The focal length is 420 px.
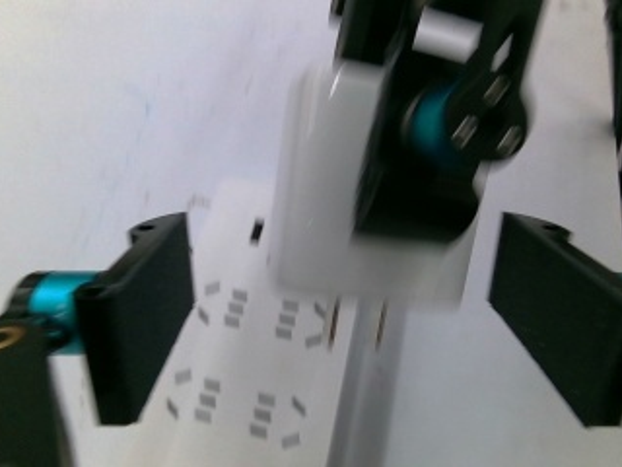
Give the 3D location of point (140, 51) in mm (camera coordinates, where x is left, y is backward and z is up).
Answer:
(141, -345, 151)

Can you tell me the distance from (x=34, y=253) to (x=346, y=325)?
20.1cm

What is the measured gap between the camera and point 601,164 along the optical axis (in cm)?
26.1

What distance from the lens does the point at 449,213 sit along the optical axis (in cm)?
11.6

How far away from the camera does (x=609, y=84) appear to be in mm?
293

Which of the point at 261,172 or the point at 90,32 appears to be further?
the point at 90,32

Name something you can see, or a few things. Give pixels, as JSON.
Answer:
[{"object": "charger", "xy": [331, 205]}]

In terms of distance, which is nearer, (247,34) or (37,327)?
(37,327)

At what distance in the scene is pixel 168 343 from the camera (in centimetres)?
9.1

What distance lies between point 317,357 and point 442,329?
0.235 feet

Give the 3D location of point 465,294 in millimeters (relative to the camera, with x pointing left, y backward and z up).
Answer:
(-82, -226, -33)

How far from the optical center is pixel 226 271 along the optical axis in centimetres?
20.9

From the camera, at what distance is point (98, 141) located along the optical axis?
0.982 ft

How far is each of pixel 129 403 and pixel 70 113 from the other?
309 mm

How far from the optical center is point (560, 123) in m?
0.279

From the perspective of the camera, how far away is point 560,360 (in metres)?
0.084

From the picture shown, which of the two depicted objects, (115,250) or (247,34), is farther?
(247,34)

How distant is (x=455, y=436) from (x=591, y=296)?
0.473 ft
